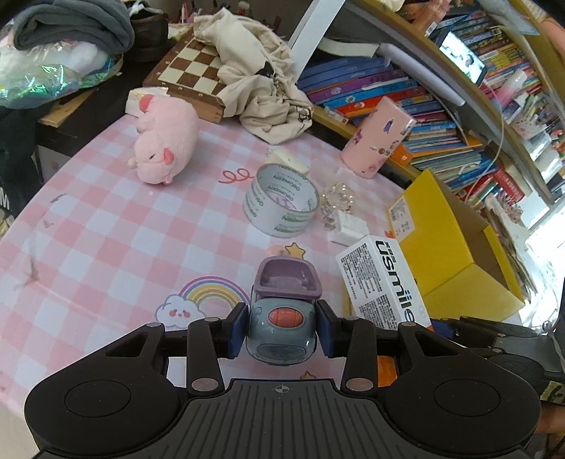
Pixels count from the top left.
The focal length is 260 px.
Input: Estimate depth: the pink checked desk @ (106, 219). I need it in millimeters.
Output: 214
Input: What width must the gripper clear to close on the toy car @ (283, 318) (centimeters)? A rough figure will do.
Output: 3
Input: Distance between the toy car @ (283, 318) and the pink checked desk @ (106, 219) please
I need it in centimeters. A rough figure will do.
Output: 20
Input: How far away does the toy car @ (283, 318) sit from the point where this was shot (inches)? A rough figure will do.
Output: 5
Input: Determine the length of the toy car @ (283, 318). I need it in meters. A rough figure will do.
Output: 0.06
